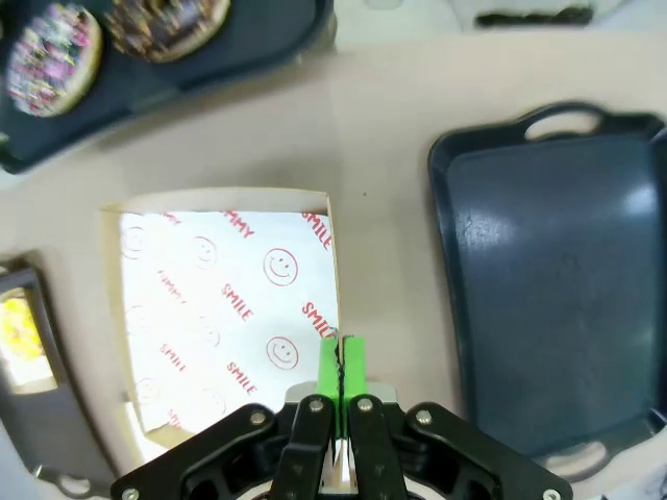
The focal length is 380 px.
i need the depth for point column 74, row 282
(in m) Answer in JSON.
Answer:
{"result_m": 0.396}
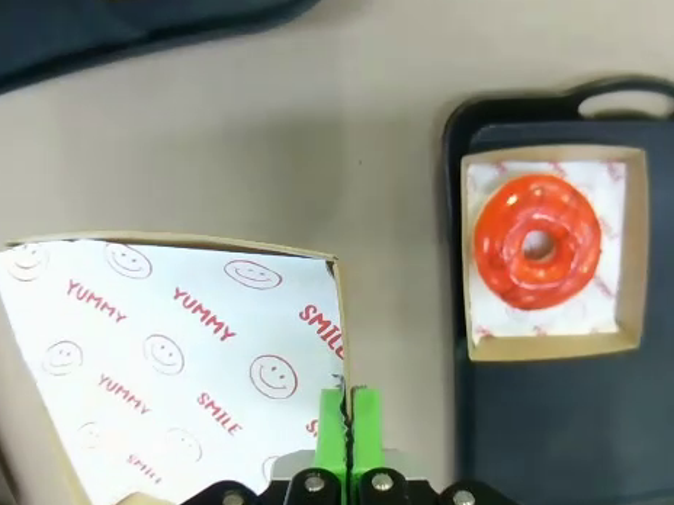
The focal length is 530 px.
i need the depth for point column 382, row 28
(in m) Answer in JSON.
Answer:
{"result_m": 0.355}
